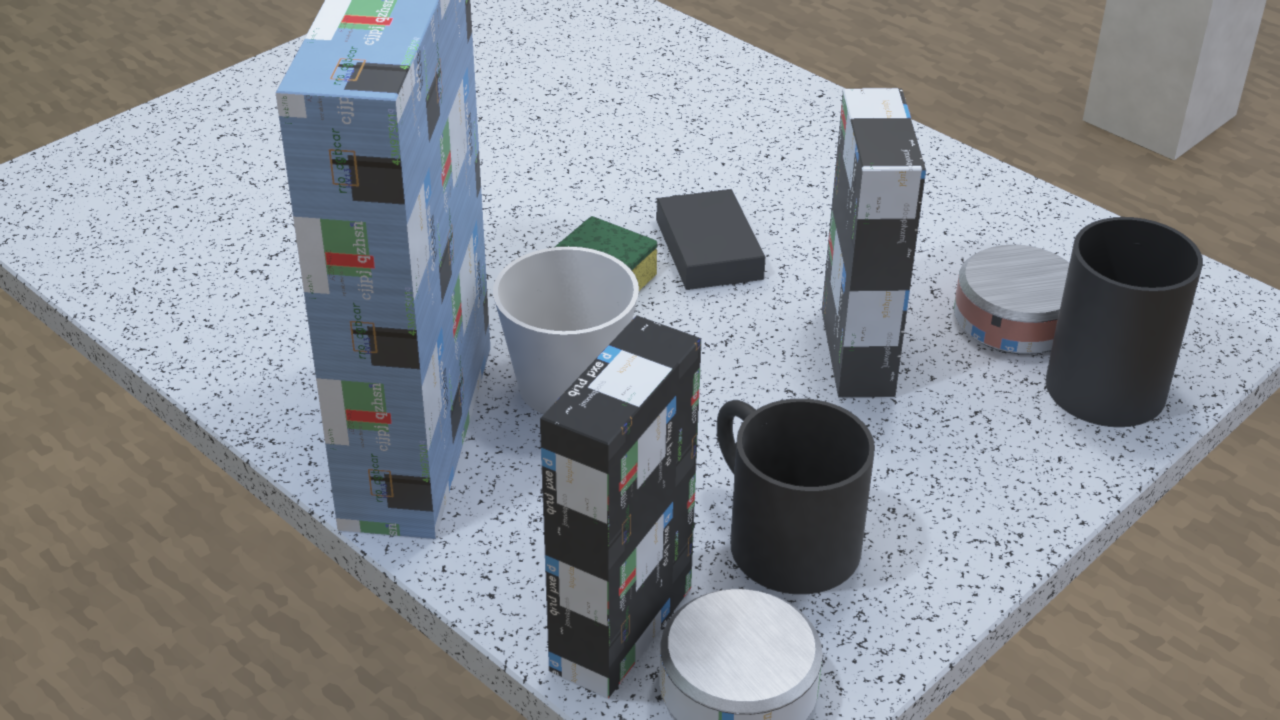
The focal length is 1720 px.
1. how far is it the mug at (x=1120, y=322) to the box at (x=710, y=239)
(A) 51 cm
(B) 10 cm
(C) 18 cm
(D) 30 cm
(D)
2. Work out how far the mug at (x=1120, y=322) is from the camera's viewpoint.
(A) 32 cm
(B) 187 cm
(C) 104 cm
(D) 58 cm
(C)
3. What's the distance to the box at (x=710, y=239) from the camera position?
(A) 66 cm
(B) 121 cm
(B)
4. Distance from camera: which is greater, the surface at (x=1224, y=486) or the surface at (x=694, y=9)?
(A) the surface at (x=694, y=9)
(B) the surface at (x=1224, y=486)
(A)
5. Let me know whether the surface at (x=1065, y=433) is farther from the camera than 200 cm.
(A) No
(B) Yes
(A)
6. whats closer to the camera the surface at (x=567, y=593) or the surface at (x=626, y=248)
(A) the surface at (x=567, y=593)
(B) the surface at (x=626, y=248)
(A)
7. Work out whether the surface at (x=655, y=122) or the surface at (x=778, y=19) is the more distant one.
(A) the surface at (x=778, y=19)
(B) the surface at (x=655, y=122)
(A)
